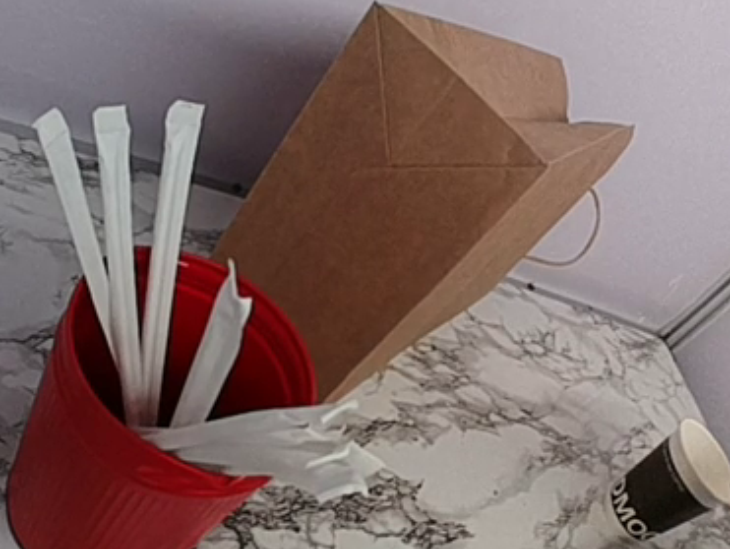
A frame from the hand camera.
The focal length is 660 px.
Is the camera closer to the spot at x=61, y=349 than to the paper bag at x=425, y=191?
Yes
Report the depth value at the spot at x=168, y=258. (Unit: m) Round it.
Around 0.27 m
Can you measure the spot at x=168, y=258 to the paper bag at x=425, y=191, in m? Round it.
Around 0.13 m
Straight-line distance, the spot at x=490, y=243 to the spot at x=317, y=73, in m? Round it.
Around 0.29 m
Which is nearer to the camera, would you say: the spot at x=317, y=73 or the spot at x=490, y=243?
The spot at x=490, y=243
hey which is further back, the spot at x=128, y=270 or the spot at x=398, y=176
The spot at x=398, y=176
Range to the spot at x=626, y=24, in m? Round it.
Around 0.59 m
